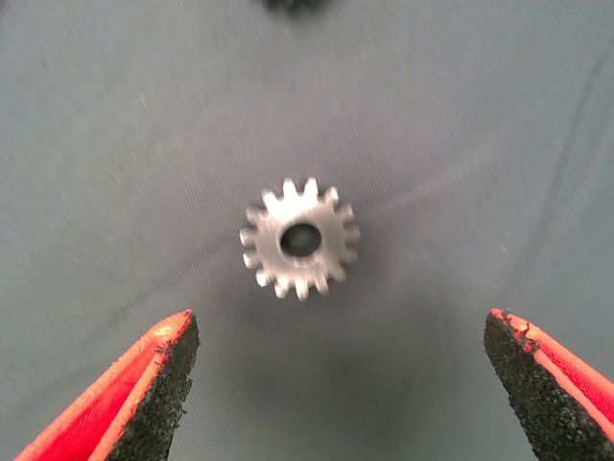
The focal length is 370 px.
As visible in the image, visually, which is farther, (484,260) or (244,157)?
(484,260)

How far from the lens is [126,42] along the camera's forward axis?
0.434 ft

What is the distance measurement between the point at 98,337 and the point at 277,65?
0.430ft

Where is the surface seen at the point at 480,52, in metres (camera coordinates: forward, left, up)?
(0.149, -0.069, 0.075)

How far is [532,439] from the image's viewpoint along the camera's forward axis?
7.6 centimetres

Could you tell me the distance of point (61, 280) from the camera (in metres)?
0.15

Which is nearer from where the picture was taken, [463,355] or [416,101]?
[416,101]

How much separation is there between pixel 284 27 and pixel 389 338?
0.14 m

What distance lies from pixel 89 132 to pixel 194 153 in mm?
39

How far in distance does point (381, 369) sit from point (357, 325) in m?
0.03

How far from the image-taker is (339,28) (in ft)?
0.46

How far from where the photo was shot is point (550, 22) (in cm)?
15.0

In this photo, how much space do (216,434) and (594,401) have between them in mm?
151

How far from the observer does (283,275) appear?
0.14 meters

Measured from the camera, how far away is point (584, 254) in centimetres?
17.3

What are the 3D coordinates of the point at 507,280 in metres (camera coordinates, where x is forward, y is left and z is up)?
(0.171, -0.092, -0.020)

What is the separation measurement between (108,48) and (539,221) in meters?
0.19

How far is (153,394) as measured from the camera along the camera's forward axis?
69mm

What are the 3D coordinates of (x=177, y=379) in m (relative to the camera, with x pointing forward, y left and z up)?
(0.080, 0.029, -0.031)

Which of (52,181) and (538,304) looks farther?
(538,304)

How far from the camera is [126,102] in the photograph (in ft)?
0.45
